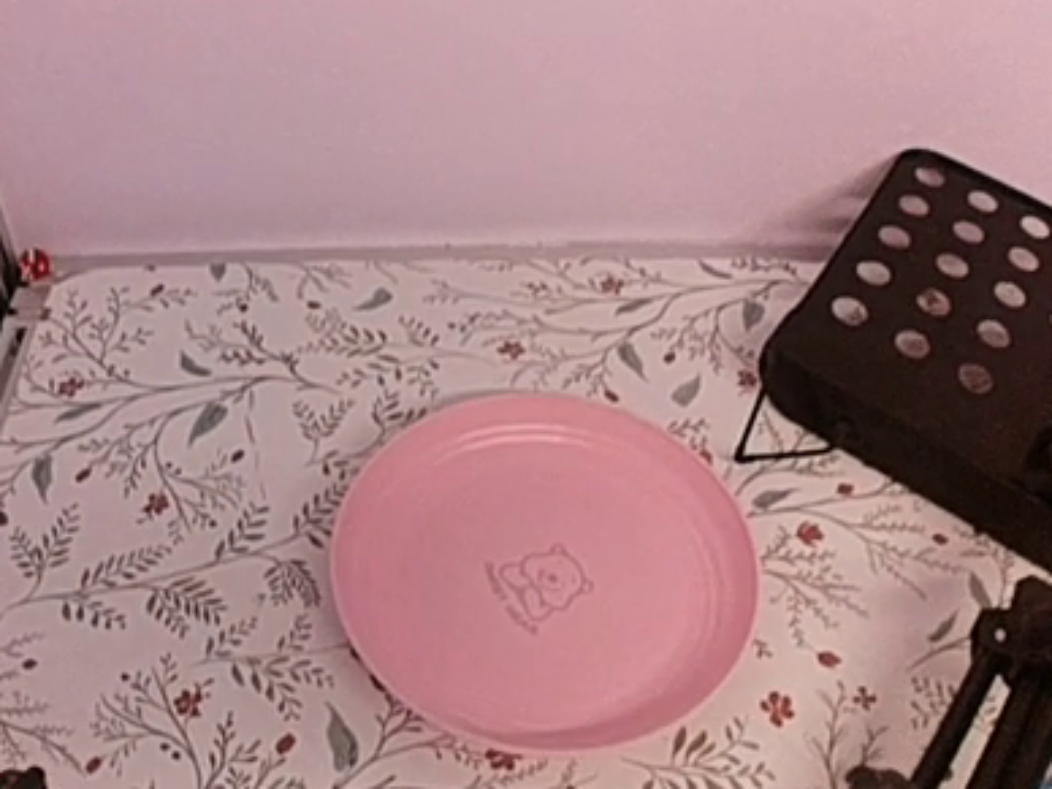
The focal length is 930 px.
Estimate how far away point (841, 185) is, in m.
0.614
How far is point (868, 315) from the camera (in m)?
0.506
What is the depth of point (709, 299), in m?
0.585
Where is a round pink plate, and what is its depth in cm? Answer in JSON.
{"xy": [546, 573], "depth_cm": 43.0}
